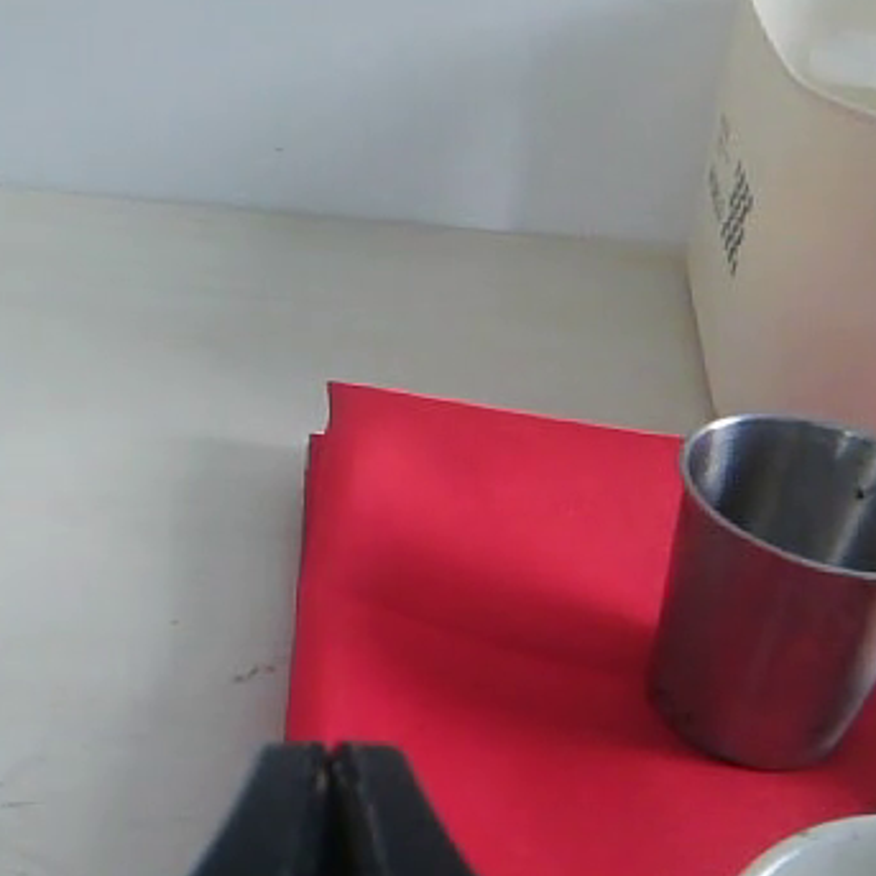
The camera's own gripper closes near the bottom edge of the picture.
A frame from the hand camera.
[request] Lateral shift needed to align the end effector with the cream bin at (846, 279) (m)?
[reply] 0.183 m right
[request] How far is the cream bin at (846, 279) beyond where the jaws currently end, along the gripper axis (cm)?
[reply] 34.9 cm
